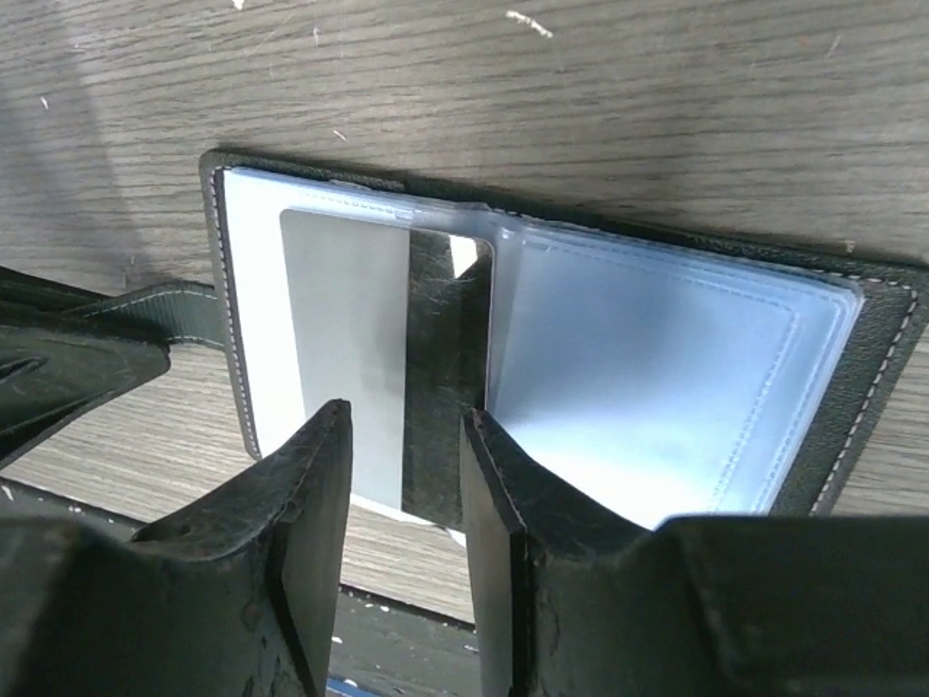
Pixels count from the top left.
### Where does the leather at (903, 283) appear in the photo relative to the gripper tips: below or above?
above

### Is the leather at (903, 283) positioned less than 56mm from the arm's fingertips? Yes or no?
no

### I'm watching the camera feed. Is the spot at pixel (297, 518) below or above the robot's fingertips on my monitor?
below

